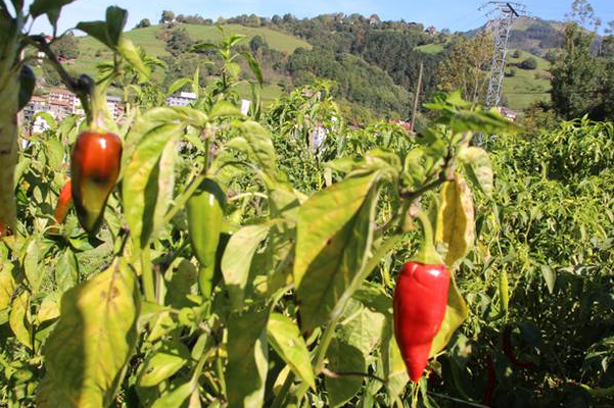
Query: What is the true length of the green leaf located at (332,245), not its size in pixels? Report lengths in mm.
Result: approx. 110 millimetres
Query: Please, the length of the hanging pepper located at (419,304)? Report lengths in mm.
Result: approx. 115 millimetres
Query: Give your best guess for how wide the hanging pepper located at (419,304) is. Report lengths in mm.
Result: approx. 37 millimetres
